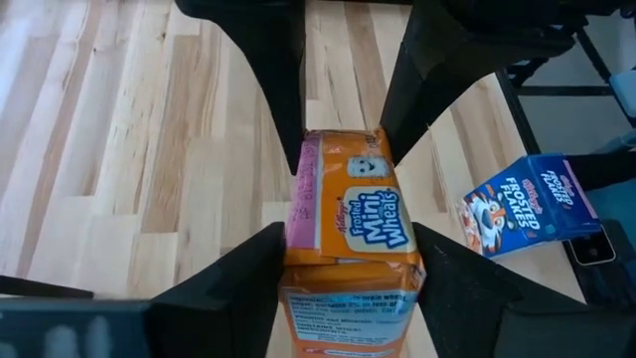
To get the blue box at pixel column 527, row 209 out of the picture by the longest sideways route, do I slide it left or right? left
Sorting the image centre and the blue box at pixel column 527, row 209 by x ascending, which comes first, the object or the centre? the centre
